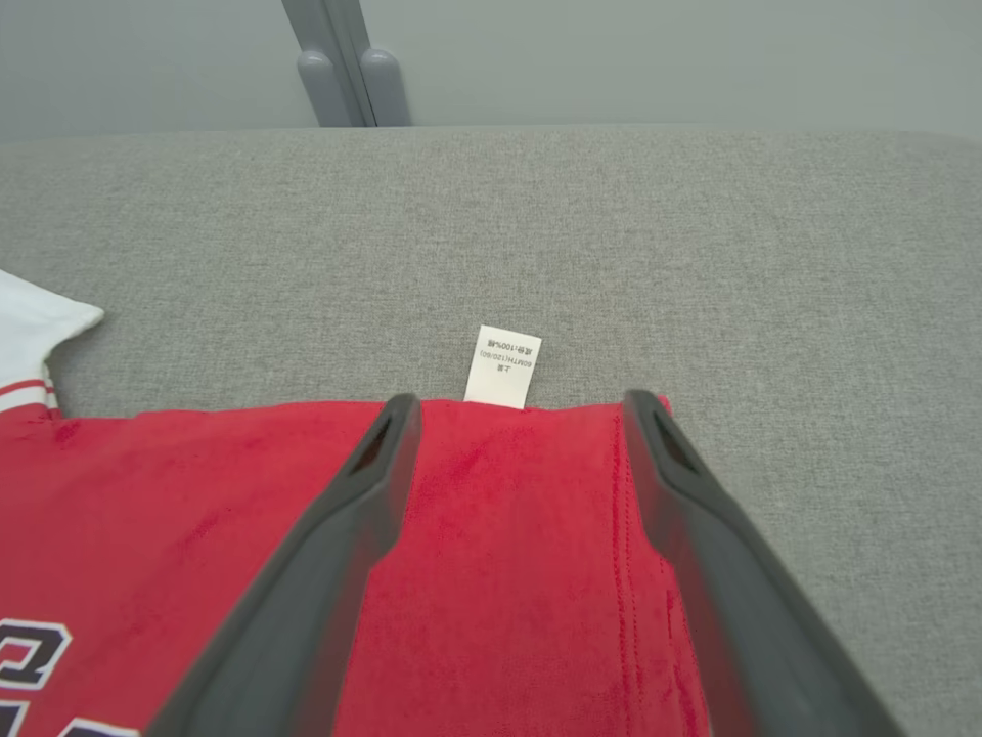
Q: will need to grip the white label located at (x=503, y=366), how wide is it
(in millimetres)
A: About 26 millimetres, judging by the image.
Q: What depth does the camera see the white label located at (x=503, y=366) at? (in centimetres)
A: Its depth is about 21.3 centimetres.
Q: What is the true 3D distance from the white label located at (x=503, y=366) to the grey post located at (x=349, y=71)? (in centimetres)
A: It's about 48.5 centimetres.
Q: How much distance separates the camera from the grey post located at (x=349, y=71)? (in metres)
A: It's about 0.539 metres away.
